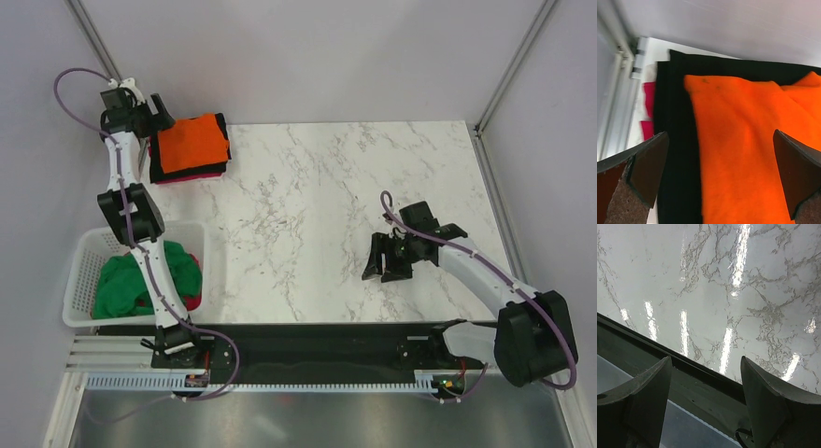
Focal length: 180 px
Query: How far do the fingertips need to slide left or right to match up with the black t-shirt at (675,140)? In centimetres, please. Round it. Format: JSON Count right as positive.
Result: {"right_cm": -5}
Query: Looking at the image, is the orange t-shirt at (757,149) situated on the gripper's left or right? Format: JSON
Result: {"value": "right"}
